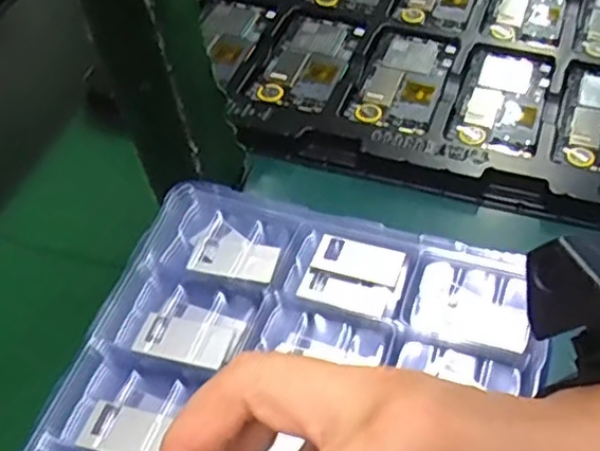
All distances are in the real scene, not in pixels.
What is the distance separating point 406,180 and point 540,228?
10.4 cm

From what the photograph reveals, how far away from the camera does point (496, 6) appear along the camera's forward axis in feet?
2.064

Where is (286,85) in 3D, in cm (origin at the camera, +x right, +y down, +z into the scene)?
(-0.9, -11.3, 57.1)

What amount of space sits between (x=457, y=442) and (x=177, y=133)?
287mm

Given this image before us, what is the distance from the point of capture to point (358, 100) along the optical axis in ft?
1.824

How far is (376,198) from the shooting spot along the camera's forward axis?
51.6 cm

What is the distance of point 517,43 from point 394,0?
0.403 feet

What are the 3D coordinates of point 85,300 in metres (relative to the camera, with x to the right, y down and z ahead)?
(-0.140, 0.050, 0.478)

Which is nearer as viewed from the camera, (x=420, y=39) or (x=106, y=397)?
(x=106, y=397)

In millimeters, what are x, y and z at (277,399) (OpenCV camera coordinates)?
(-6, 47, 187)

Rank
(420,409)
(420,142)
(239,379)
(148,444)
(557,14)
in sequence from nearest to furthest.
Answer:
1. (420,409)
2. (239,379)
3. (148,444)
4. (420,142)
5. (557,14)

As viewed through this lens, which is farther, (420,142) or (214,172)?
(420,142)

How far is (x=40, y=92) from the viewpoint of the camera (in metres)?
0.646

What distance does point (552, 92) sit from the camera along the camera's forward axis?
545mm

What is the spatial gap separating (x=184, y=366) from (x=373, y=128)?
0.889 ft

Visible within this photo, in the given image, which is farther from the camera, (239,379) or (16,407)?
(16,407)

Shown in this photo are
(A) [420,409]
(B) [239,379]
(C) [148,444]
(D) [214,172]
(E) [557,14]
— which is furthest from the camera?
(E) [557,14]

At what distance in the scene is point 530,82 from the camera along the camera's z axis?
1.835 feet

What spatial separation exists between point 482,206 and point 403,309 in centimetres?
19.0

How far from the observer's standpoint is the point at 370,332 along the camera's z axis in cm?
31.9

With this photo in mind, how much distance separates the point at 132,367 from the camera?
324 mm

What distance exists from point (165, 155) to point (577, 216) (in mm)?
282

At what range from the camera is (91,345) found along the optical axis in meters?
0.322
